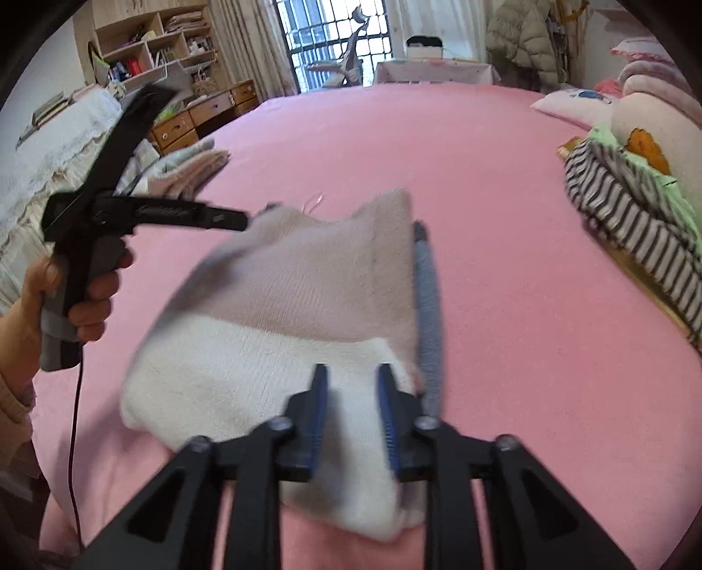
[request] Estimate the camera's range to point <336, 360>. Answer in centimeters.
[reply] Approximately 13.8 cm.
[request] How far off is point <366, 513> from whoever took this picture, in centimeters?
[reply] Approximately 8.5 cm.
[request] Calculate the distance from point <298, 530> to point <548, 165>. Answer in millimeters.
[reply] Approximately 620 mm.
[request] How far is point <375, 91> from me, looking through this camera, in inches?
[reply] Approximately 33.6 in.
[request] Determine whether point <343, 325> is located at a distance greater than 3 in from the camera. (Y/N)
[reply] Y.
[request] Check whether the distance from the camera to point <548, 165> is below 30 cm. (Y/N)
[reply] N.
